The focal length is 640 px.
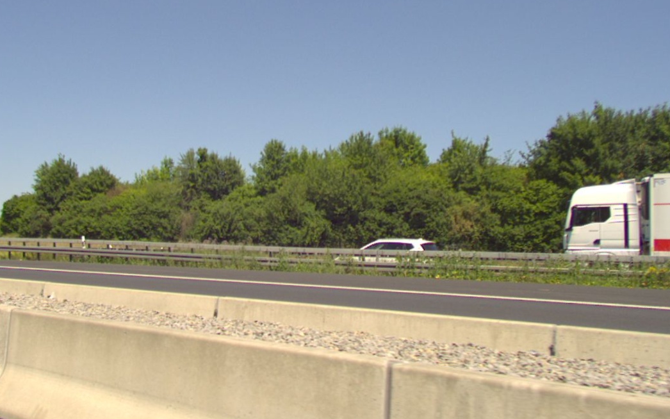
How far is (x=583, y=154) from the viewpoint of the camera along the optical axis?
49.1 m

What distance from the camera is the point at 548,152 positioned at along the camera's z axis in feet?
167

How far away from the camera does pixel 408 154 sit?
222ft

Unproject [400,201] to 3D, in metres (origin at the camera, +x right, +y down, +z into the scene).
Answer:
(5.12, -0.63, 53.17)

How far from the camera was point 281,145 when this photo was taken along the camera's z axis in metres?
61.4

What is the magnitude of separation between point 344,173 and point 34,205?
136 feet

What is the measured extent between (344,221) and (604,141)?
19863 millimetres

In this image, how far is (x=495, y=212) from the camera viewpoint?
51419 millimetres

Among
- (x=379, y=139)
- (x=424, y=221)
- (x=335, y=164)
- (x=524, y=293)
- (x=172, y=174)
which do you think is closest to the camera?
(x=524, y=293)

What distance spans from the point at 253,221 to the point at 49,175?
29244mm

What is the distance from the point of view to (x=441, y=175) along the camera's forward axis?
56.6 meters

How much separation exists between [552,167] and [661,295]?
3707 cm

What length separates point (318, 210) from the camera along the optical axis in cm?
5686

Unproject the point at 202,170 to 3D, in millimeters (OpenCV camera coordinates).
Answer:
(-13501, -3910, 64040)

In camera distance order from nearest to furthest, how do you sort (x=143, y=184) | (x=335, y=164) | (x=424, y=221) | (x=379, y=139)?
1. (x=424, y=221)
2. (x=335, y=164)
3. (x=379, y=139)
4. (x=143, y=184)

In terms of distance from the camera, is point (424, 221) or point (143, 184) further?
point (143, 184)

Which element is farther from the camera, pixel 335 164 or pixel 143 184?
pixel 143 184

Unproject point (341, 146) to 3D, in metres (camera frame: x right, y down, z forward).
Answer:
(0.51, -6.08, 64.67)

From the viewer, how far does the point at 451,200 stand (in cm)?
5250

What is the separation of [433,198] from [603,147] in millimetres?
11943

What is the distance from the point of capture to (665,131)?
48.4m

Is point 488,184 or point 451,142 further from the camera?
point 451,142

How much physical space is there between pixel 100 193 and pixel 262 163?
2076 cm
